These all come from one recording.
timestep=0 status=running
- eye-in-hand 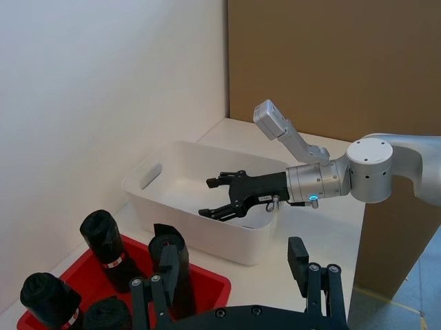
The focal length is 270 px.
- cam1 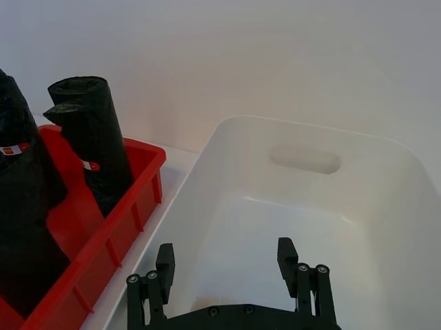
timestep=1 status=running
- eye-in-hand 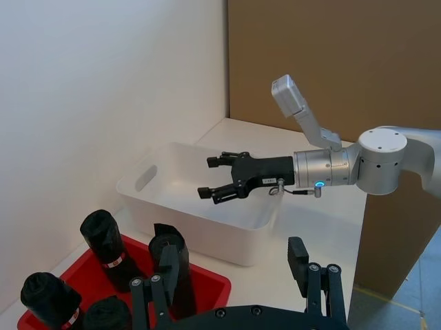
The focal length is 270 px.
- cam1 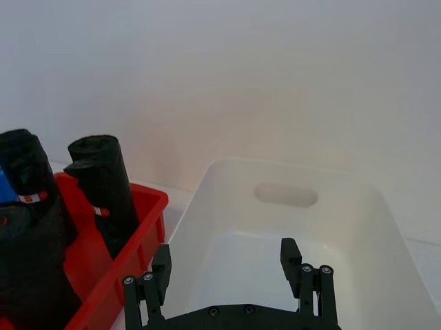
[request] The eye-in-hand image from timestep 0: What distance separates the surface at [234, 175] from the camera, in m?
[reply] Approximately 0.493 m.
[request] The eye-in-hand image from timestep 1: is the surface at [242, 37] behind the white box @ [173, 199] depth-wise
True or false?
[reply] True.
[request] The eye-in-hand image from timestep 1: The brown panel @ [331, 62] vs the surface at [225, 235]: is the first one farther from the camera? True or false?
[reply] True.
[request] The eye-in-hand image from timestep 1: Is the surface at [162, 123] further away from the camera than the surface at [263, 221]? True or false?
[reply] True.
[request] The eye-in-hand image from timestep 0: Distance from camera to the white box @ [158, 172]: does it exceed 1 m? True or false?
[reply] False.
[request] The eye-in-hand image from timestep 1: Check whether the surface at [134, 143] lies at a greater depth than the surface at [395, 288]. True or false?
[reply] False.
